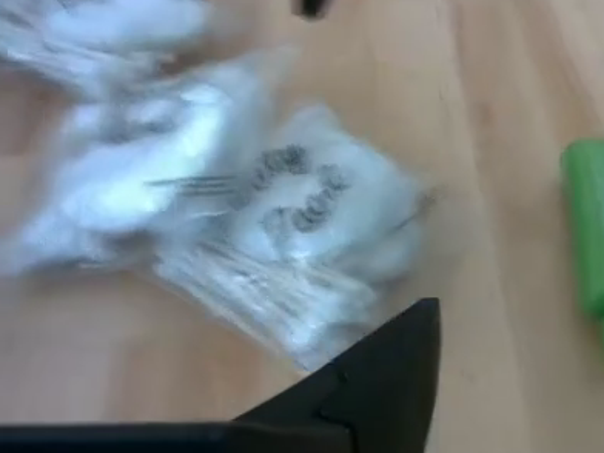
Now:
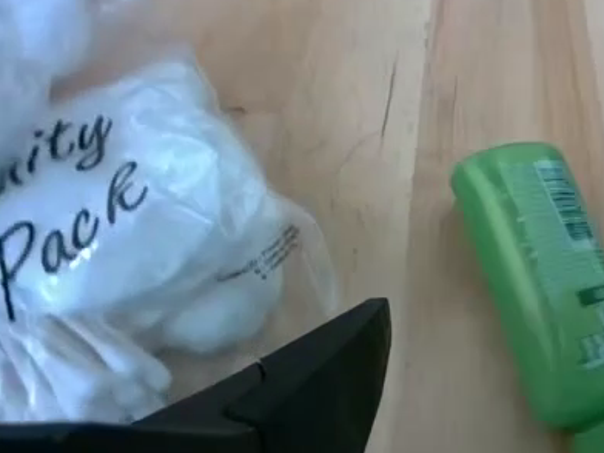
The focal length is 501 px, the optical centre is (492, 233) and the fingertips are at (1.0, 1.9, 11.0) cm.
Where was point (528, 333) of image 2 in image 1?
[592, 258]
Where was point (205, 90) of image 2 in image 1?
[338, 120]
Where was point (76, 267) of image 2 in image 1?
[318, 227]
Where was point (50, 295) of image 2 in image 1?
[307, 245]
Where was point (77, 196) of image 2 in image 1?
[300, 189]
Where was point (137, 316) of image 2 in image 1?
[348, 260]
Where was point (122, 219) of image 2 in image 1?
[335, 197]
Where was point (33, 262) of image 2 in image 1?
[290, 229]
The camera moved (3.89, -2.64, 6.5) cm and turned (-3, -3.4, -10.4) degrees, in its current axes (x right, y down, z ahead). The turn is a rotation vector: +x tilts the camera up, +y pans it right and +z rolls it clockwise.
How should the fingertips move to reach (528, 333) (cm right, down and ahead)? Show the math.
In image 1: (592, 258)
Lens distortion: small
With the camera's turn undone = (592, 258) rotated by (3, 3.4, 10.4) degrees = (619, 253)
Shift in x = 619 − 528 = 91 px
Pixels from centre = 619 − 492 = 127 px
Depth = (focal length × move right − pixels from centre × move ahead) ÷ shift = (501 × 3.89 − 127 × 6.5) ÷ 91 = (1948.89 − 825.5) ÷ 91 = 1123.39 ÷ 91 = 12.3 cm
Right of the camera = (x − centre x) × depth ÷ focal length = (528 − 492) × 12.3 ÷ 501 = 0.9 cm
Down from the camera = (y − centre y) × depth ÷ focal length = (333 − 233) × 12.3 ÷ 501 = 2.5 cm
Offset = (right, down, depth) − fingertips = (0.9, 2.5, 12.3) − (1.0, 1.9, 11.0) = (-0.1, 0.6, 1.3) cm
If I closed now, would that point be between the fingertips? maybe
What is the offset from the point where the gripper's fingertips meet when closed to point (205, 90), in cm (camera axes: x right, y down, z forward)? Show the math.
In image 1: (338, 120)
Lens distortion: small
With the camera's turn undone = (338, 120) rotated by (3, 3.4, 10.4) degrees = (393, 71)
Shift in x = 393 − 205 = 188 px
Pixels from centre = 393 − 492 = -99 px
Depth = (focal length × move right − pixels from centre × move ahead) ÷ shift = (501 × 3.89 − (-99) × 6.5) ÷ 188 = (1948.89 − (-643.5)) ÷ 188 = 2592.39 ÷ 188 = 13.8 cm
Right of the camera = (x − centre x) × depth ÷ focal length = (205 − 492) × 13.8 ÷ 501 = -7.9 cm
Down from the camera = (y − centre y) × depth ÷ focal length = (90 − 233) × 13.8 ÷ 501 = -3.9 cm
Offset = (right, down, depth) − fingertips = (-7.9, -3.9, 13.8) − (1.0, 1.9, 11.0) = (-8.9, -5.8, 2.8) cm
If I closed now, would that point be between the fingertips? no
